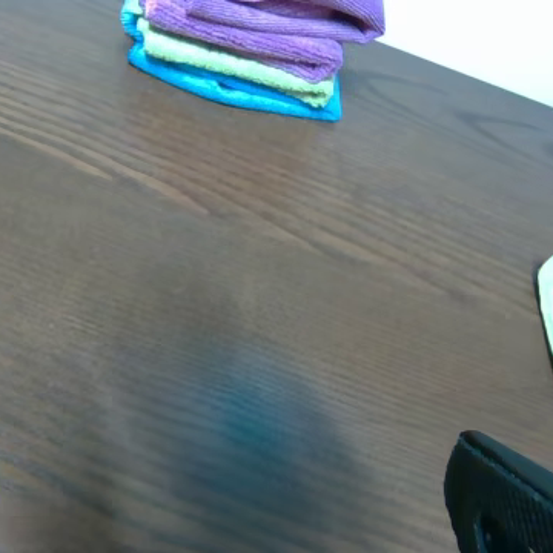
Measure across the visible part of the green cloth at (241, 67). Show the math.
True size ~ 14.8 cm
Endpoints: (143, 35), (330, 96)
Apparent size = sqrt((330 - 143)**2 + (96 - 35)**2) = 197 px
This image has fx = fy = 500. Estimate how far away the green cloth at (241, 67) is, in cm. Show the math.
Depth = focal length * true size / apparent size = 500 * 14.8 / 197 = 37.6 cm
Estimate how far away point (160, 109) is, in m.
0.362
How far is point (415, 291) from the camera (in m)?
0.310
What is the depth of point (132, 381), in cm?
22.7
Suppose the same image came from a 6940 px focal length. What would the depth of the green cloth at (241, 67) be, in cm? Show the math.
Depth = focal length * true size / apparent size = 6940 * 14.8 / 197 = 521.4 cm
